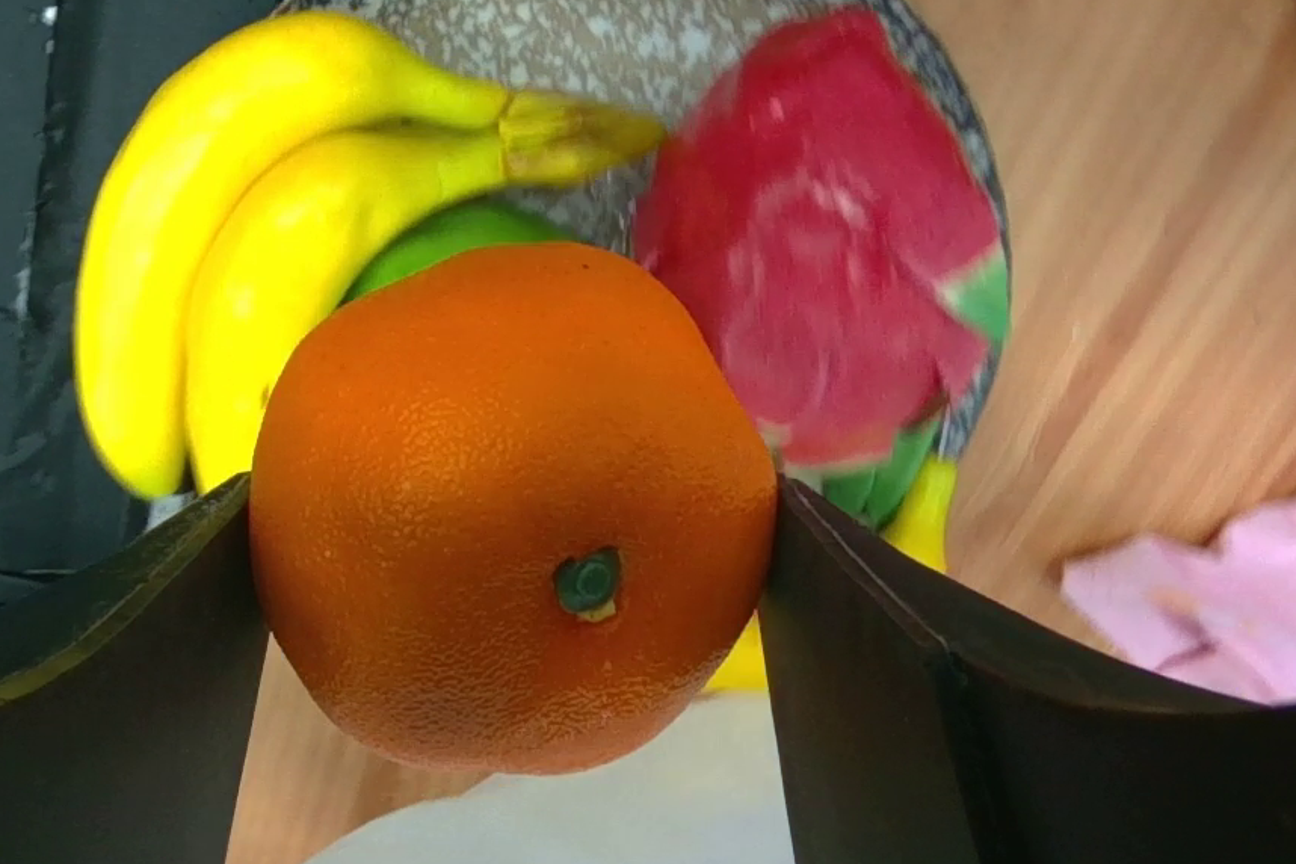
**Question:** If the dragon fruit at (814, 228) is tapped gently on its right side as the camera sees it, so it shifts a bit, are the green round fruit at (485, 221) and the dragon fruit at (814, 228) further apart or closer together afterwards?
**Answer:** closer together

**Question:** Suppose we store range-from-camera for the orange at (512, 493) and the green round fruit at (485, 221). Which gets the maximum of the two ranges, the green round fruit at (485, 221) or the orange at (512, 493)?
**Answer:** the green round fruit

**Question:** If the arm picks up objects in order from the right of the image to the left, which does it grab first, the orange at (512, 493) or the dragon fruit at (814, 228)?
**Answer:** the dragon fruit

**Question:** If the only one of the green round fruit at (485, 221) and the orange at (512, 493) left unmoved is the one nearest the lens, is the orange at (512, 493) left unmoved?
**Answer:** yes

